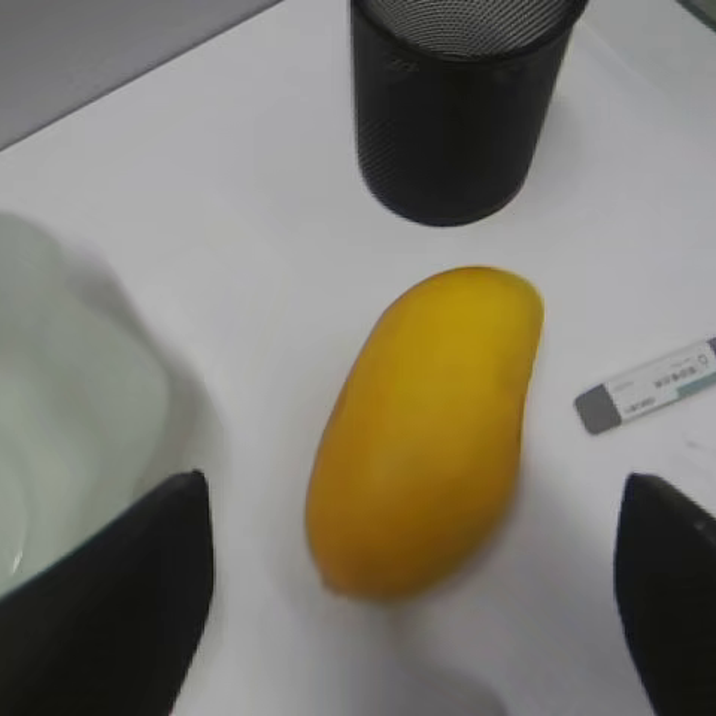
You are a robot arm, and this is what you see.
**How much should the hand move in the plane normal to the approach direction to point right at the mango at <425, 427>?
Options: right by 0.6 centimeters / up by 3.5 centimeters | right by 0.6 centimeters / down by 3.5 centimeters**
right by 0.6 centimeters / down by 3.5 centimeters

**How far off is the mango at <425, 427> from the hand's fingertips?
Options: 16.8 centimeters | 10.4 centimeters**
10.4 centimeters

